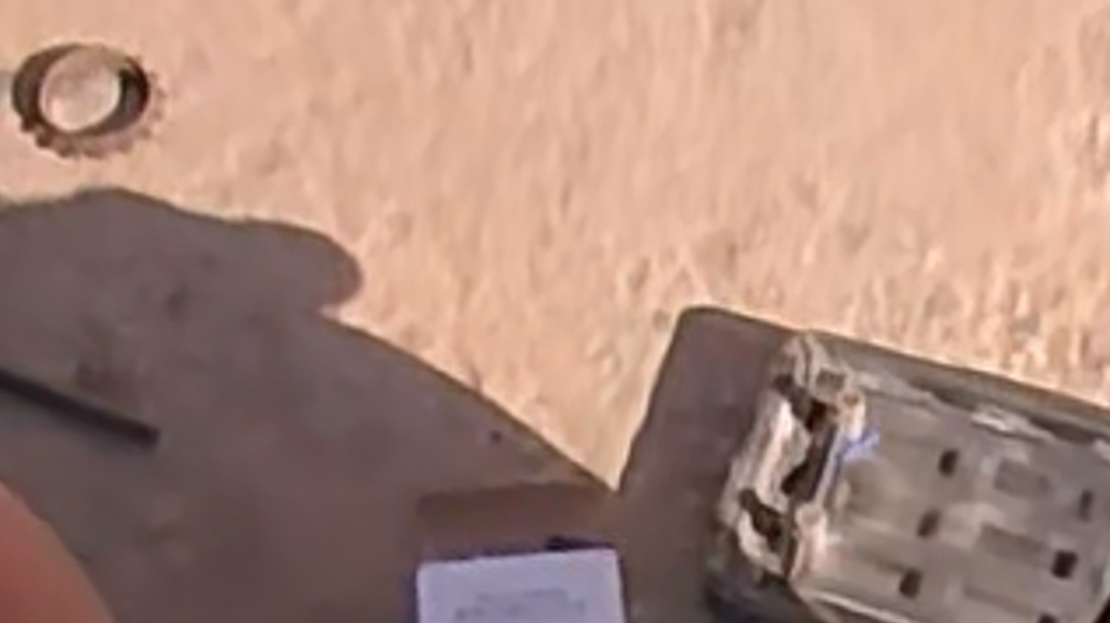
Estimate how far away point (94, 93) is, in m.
1.03
